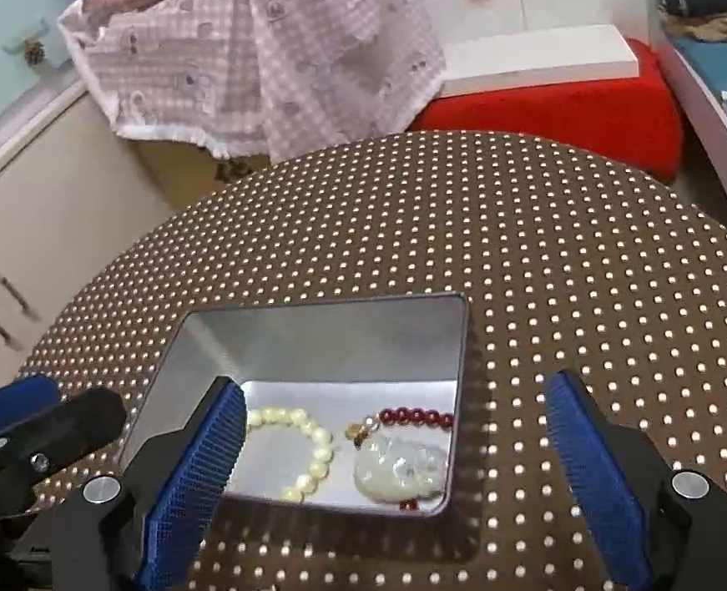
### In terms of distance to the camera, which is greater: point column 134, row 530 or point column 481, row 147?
point column 481, row 147

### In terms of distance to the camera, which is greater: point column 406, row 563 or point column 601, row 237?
point column 601, row 237

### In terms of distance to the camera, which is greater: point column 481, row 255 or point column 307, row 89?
point column 307, row 89

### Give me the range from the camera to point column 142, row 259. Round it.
45 cm

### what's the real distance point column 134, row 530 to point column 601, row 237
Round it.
30 cm

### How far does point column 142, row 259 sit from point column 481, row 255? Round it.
31 cm

